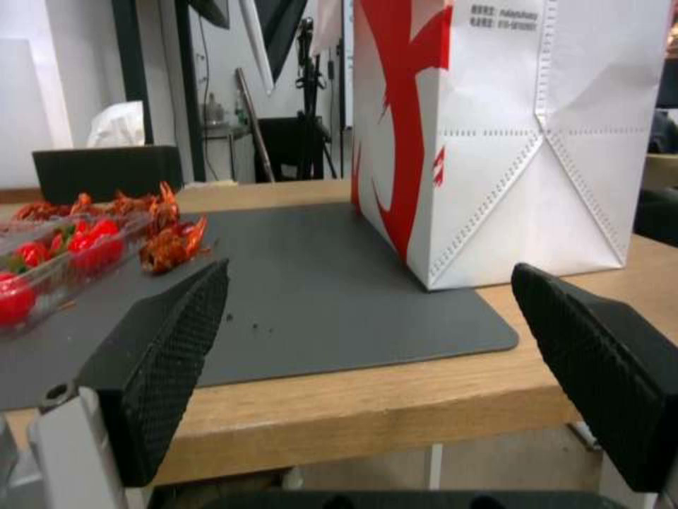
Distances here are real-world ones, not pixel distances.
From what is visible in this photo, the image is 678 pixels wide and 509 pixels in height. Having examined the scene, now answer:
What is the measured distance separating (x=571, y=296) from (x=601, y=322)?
0.01 metres

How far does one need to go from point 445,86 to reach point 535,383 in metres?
0.16

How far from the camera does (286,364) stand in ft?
0.68

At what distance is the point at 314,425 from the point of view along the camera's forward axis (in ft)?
0.56

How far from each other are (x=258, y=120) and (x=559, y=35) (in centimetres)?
277.9

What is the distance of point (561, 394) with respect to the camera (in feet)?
0.58

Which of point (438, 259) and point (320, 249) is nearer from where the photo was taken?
point (438, 259)

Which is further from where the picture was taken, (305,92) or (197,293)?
(305,92)

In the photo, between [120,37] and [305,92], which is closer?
[120,37]

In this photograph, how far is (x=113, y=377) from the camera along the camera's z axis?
0.07 m

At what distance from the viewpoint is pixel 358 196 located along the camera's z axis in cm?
47.5

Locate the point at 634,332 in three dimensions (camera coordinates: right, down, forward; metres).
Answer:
(0.071, 0.014, 0.082)

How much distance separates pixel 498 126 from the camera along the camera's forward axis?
10.22 inches

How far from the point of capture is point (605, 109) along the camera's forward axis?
0.27m

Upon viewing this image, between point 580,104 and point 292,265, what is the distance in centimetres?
26.8

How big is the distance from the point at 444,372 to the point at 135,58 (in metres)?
0.95

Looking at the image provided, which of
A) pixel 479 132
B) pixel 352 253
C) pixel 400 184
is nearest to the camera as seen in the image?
pixel 479 132

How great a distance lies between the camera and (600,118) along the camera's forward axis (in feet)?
0.90

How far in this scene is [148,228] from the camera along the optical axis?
1.349 ft

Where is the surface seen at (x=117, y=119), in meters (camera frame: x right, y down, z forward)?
(-0.452, -0.206, 0.687)

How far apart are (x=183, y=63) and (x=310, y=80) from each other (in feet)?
3.38

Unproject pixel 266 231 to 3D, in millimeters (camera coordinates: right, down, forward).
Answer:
(-98, -23, 454)

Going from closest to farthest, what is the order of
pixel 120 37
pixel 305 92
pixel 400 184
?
pixel 400 184 → pixel 120 37 → pixel 305 92
